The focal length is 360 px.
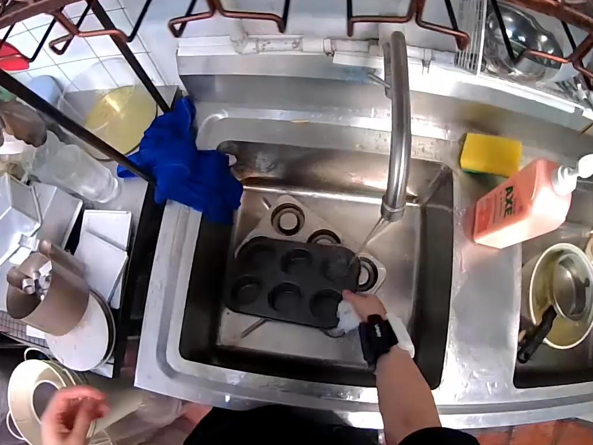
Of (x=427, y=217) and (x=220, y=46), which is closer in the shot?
(x=220, y=46)

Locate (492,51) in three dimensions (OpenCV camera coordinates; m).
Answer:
(0.232, -0.199, 0.337)

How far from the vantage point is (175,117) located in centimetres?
63.8

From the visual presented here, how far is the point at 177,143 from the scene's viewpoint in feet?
2.000

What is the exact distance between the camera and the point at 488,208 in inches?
20.66

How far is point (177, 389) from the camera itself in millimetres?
518

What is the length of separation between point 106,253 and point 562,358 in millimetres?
1049

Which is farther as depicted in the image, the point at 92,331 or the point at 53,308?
the point at 92,331

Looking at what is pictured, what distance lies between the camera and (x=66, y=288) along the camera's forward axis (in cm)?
44.6

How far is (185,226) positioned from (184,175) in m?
0.090

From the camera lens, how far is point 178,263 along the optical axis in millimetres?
595

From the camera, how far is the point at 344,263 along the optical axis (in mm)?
710

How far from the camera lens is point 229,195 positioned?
2.364ft

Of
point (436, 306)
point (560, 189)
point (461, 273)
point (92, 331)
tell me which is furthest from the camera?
point (436, 306)

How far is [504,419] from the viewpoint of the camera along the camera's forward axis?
468mm

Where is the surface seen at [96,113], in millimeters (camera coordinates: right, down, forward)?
(-445, -250, 685)

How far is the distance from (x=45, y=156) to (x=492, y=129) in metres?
0.901

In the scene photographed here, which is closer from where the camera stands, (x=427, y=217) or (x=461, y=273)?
(x=461, y=273)

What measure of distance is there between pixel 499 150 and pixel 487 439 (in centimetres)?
115.0

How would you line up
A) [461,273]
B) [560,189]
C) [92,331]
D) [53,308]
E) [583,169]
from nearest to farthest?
[583,169]
[560,189]
[53,308]
[92,331]
[461,273]

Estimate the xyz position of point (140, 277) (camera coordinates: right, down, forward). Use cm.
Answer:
(-30.1, 10.6, 63.8)

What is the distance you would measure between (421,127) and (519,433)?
4.085ft

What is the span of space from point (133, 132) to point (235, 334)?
506 mm
